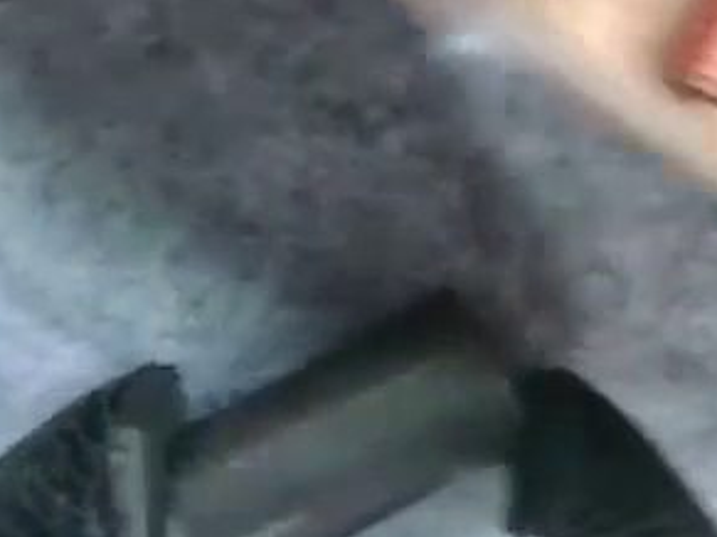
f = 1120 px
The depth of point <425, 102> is 11.8 centimetres.
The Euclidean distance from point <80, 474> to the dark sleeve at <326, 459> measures 2.5 centimetres.
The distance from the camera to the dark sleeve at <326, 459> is 11.5 centimetres.
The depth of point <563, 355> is 12.5 centimetres.
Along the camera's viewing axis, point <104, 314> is 12.3 centimetres out.
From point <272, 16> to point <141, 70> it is 1.5 centimetres.
